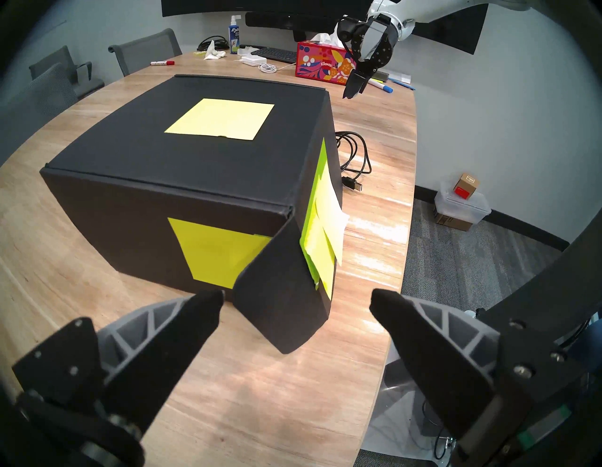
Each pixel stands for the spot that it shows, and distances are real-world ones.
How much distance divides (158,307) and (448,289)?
54.24 inches

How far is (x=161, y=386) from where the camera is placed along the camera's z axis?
0.07 meters

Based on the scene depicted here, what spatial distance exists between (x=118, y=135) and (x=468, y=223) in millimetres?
1731

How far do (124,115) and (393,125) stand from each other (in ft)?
1.98

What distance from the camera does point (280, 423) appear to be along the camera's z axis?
17.7 centimetres

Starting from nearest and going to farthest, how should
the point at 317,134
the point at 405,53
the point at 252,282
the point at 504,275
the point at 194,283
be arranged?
1. the point at 252,282
2. the point at 317,134
3. the point at 194,283
4. the point at 405,53
5. the point at 504,275

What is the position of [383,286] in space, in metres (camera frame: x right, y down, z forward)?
(0.103, 0.067, 0.275)

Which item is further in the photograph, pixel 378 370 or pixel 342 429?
pixel 378 370

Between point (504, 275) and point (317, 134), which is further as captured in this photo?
point (504, 275)

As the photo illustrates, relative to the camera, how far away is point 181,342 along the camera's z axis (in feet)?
0.26

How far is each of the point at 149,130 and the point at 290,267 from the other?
16.3 cm

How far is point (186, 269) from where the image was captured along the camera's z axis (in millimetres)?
198

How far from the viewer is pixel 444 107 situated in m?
1.12

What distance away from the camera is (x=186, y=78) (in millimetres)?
266

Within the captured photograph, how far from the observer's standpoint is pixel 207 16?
3.586 ft

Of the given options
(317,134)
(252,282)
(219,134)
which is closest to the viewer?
(252,282)

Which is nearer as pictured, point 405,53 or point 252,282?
point 252,282

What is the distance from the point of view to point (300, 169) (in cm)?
15.2

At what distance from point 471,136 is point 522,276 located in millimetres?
948

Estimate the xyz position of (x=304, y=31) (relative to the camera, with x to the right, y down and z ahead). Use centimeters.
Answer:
(2.4, -94.3, 95.2)

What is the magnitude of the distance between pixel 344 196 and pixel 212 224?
0.27 metres

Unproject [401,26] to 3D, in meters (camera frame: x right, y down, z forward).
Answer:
(0.205, -0.408, 0.378)

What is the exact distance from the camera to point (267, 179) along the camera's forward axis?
143 mm
